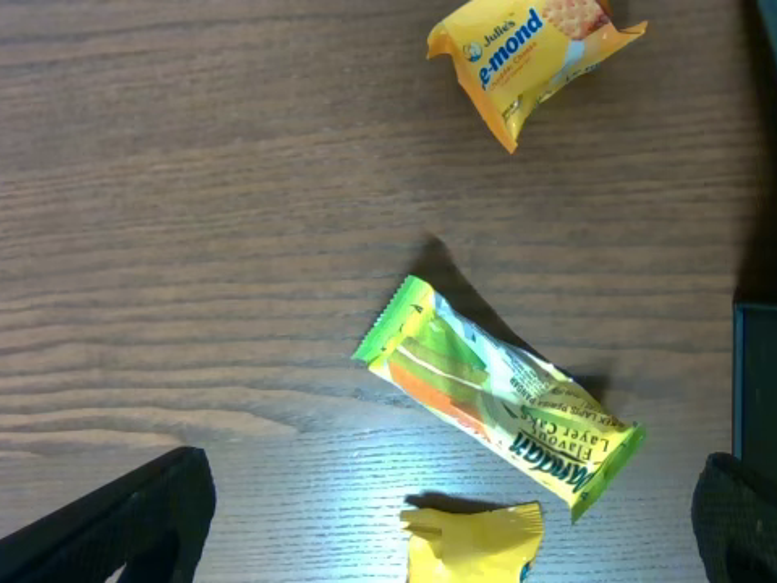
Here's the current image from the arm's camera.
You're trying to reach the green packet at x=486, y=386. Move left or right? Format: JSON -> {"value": "right"}
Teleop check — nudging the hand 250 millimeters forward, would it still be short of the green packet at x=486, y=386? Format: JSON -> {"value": false}
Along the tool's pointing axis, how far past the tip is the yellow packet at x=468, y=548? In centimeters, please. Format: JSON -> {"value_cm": 8.4}
